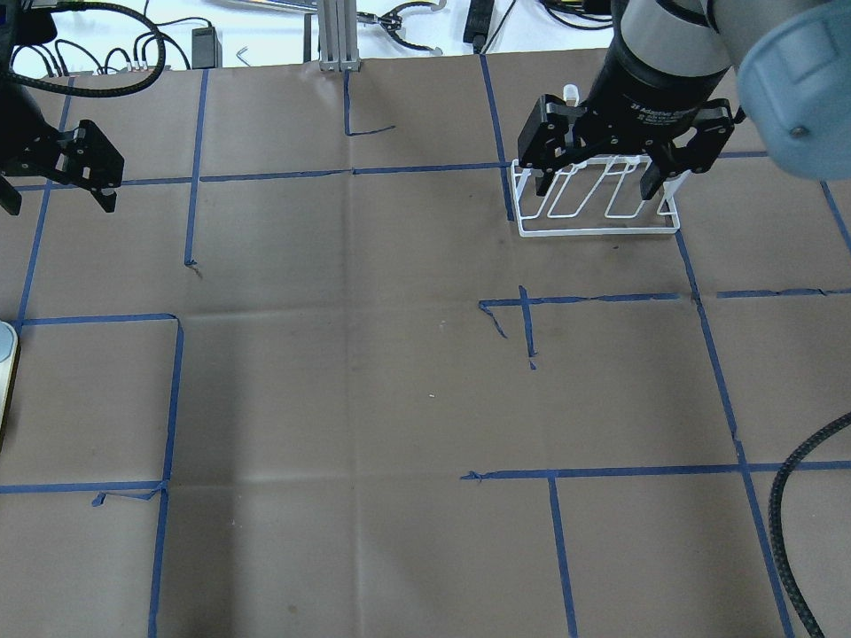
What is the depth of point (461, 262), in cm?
90.3
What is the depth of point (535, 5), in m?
1.220
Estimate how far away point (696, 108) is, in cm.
41.6
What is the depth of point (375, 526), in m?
0.759
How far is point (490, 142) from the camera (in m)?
0.992
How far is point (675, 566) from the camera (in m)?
0.725
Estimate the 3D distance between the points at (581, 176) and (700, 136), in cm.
49.7
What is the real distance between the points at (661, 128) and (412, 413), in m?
0.480
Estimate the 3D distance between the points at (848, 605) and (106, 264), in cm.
104.1
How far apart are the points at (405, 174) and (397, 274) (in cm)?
18.0
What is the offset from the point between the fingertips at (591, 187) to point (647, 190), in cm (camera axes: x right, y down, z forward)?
4.3, 0.6, -1.5
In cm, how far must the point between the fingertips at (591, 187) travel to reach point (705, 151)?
9.6
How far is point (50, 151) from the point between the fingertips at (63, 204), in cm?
10.1
